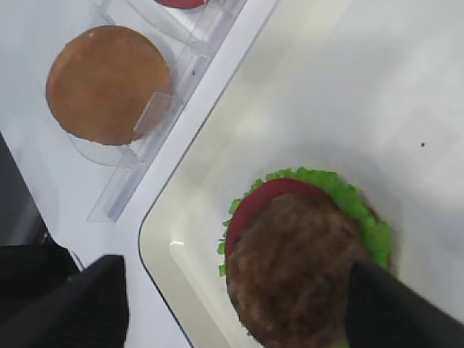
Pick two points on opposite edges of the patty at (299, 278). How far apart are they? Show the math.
Real span: about 8.8 cm
Opposite edges: (252, 335), (351, 218)
Span in pixels = sqrt((351 - 252)^2 + (335 - 218)^2) = 153 px
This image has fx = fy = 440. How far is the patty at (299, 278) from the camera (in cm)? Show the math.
Depth = focal length * real span / span in pixels = 440 * 8.8 / 153 = 25.3 cm
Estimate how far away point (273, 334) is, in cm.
24.8
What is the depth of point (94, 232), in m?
0.448
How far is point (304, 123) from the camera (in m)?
0.293
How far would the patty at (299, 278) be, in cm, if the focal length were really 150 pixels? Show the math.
Depth = focal length * real span / span in pixels = 150 * 8.8 / 153 = 8.6 cm
